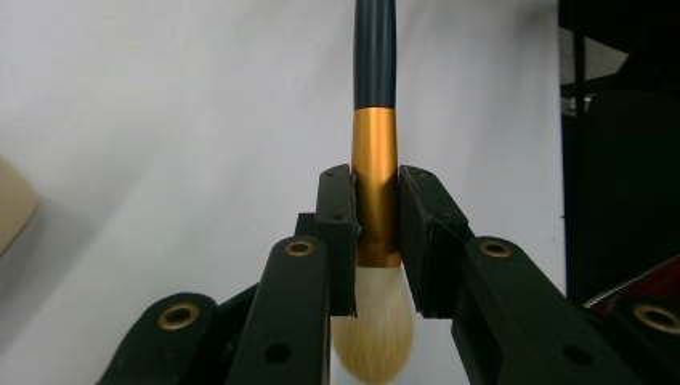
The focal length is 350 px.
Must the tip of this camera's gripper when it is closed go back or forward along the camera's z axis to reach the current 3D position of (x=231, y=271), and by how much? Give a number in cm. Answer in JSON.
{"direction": "forward", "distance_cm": 7.2}

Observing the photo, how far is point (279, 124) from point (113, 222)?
0.371 feet

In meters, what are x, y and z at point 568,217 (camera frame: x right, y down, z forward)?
(0.156, 0.017, 0.235)

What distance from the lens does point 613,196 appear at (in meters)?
0.235

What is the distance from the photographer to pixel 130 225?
187 mm

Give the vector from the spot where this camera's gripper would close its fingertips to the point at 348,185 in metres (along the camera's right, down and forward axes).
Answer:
(-0.008, -0.004, -0.024)

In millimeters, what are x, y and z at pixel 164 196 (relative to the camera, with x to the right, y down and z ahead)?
(-100, 2, 197)

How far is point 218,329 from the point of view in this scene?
0.063 metres

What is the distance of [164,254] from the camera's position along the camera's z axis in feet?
0.598

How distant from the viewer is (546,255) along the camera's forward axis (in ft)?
0.711

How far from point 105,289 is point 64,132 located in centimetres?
10.4

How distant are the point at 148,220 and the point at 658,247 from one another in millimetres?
307

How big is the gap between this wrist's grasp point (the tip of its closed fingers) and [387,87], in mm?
37

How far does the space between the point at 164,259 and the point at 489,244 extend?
0.544ft

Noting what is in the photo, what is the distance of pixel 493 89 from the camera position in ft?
0.927

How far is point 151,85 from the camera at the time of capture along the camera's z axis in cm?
23.3

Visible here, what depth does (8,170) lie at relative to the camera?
15.9 cm

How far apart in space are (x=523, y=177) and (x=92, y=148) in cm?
28.0

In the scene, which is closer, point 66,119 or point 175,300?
point 175,300

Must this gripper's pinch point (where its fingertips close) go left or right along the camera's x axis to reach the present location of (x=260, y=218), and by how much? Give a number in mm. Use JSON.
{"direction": "left", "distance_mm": 55}

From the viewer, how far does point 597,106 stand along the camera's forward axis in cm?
27.5

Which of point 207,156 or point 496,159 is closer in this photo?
point 207,156

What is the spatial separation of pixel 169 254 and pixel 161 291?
0.76 inches

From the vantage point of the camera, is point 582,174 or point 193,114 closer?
point 193,114

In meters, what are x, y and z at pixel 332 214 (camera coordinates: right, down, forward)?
(-0.002, 0.005, 0.076)

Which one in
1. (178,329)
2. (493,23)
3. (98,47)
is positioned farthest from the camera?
(493,23)

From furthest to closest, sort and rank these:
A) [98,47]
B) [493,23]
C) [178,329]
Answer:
[493,23] > [98,47] > [178,329]
